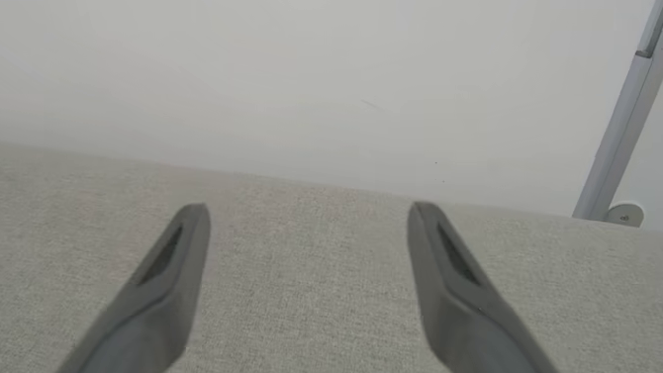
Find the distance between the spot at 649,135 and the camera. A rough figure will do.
23 in

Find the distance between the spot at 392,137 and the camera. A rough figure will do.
23 in

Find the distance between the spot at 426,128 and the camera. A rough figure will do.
22 in

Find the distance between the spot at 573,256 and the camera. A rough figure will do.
15 in

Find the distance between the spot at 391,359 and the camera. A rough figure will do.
11 in

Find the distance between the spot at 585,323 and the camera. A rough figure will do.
13 in

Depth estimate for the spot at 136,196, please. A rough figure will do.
15 in

